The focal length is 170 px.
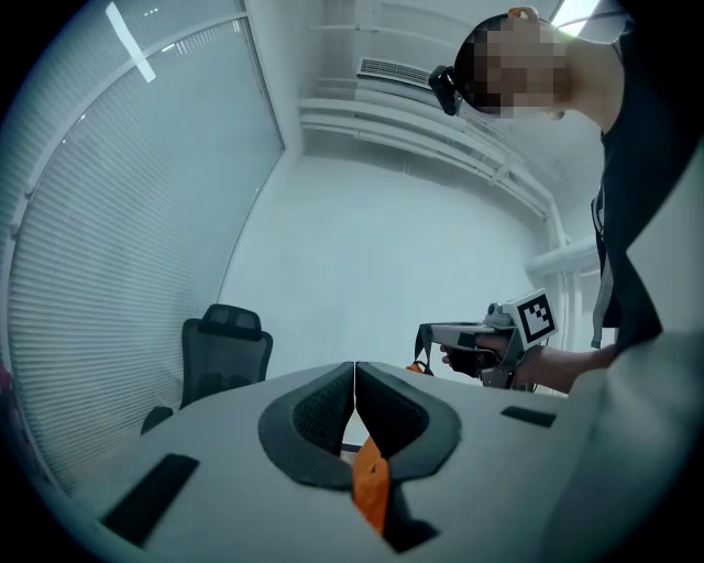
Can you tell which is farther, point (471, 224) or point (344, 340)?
point (471, 224)

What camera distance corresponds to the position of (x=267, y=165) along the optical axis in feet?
3.813

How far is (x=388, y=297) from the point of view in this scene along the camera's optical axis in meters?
1.311

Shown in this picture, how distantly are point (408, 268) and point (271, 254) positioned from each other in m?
1.185

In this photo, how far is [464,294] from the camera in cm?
137.3

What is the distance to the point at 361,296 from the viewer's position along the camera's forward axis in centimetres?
129.7

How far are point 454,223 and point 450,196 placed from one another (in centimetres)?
39.8

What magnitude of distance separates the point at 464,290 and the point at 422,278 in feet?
1.493

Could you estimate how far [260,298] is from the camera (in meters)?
1.228

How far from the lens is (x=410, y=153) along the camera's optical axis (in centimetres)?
178.6

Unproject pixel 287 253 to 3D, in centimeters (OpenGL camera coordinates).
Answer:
(-54.3, 22.6, -133.9)

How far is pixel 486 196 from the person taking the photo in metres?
1.745

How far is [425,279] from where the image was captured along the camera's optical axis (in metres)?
1.374

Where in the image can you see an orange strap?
[369,488]

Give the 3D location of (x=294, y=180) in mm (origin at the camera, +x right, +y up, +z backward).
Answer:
(-608, 1049, -1546)

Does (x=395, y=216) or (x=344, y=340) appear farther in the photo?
(x=395, y=216)

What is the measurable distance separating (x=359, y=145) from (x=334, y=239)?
140.5 centimetres

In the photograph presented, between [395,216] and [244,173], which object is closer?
[244,173]
